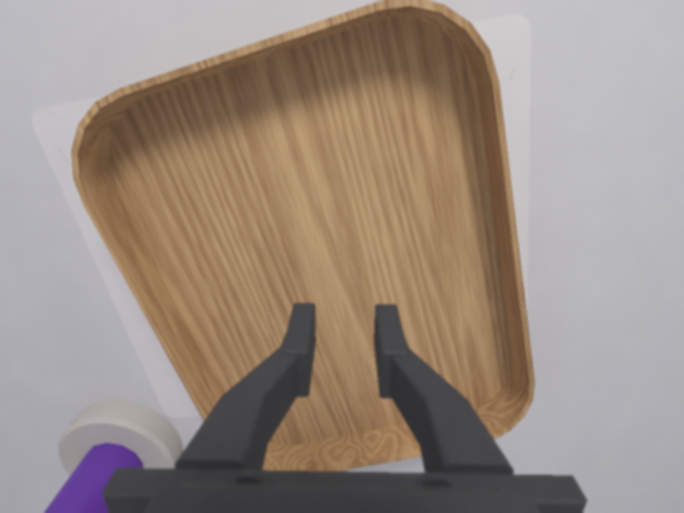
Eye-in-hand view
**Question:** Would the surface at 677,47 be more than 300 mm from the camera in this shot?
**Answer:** Nope.

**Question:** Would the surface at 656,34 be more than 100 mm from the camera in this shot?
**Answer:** Yep.

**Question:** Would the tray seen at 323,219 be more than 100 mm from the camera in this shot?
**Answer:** Yep.

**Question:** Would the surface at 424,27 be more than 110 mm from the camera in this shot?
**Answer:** Yep.

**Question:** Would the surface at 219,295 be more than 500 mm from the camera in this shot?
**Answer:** Nope.

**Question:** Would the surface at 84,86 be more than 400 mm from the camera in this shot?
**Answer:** Nope.

